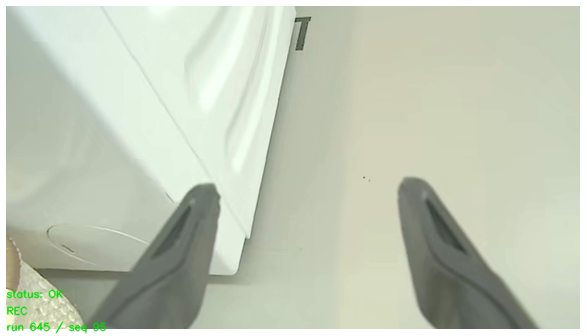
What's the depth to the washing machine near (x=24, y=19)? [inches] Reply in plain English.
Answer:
It's 8.3 inches away.
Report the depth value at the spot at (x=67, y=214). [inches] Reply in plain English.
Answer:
It's about 14.9 inches away.
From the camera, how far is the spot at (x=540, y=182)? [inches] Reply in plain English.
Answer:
Depth: 18.2 inches.
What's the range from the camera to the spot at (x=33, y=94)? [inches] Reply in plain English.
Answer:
Roughly 9.9 inches.
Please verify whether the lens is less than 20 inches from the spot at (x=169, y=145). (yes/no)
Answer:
yes
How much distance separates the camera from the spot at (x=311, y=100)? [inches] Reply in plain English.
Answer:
Looks like 23.6 inches.
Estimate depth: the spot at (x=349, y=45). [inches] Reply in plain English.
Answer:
Its depth is about 25.2 inches.
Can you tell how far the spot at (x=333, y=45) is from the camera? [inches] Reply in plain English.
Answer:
Looks like 25.5 inches.
